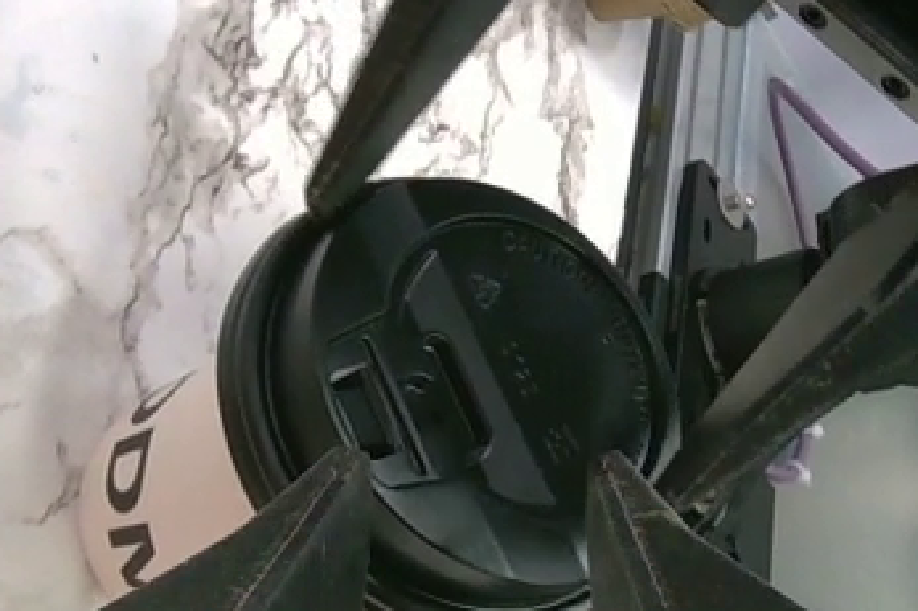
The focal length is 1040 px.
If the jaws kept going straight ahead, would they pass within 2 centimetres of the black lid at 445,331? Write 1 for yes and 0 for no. 1
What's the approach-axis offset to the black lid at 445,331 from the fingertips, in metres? Close to 0.034 metres.
